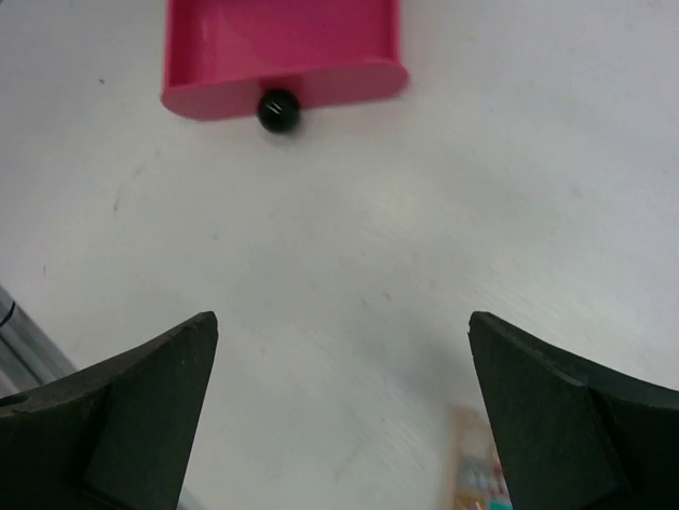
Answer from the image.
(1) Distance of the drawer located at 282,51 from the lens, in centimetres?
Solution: Around 32.6 cm
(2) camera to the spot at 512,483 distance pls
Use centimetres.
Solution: Around 11.1 cm
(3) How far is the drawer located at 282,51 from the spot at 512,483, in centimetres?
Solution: Around 31.8 cm
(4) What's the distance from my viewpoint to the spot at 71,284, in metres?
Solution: Around 0.335 m
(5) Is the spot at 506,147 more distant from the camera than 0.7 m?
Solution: No
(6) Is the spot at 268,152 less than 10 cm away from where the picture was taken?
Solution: No
